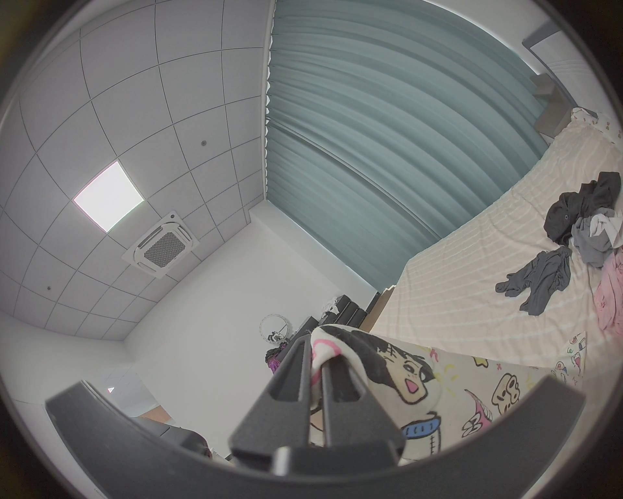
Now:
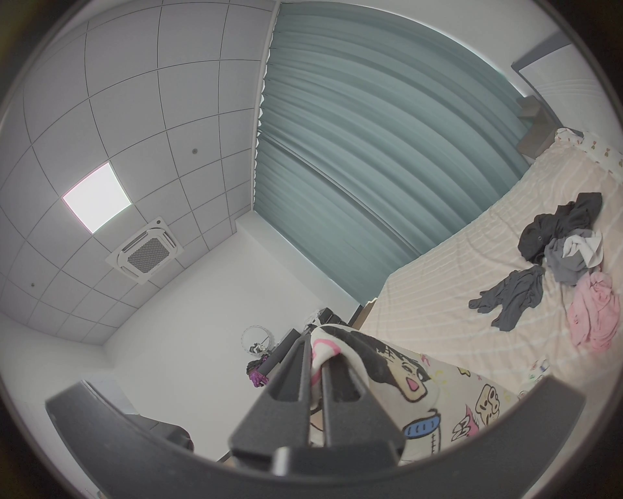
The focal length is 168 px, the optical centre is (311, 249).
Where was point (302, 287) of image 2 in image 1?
[319, 274]
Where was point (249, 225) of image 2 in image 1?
[262, 214]
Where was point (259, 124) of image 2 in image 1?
[267, 111]
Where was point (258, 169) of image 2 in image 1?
[269, 157]
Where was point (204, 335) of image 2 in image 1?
[223, 325]
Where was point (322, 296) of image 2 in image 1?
[339, 283]
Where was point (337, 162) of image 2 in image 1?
[351, 145]
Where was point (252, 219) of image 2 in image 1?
[266, 208]
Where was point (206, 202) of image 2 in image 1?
[219, 194]
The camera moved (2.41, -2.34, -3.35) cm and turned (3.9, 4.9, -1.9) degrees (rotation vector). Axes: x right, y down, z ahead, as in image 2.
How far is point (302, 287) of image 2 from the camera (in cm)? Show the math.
Match in image 1: (319, 274)
Lens distortion: small
Corrected for the turn = (319, 274) rotated by (-3.9, -4.9, 1.9) degrees = (304, 286)
Disparity in x = 304 - 302 = 2 px, too small to triangulate
Depth by eye ≈ 293.6 cm
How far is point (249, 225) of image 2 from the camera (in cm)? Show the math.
Match in image 1: (262, 214)
Lens distortion: small
Corrected for the turn = (262, 214) rotated by (-3.9, -4.9, 1.9) degrees = (248, 223)
Disparity in y = 223 - 225 = -2 px, too small to triangulate
Depth by eye ≈ 320.0 cm
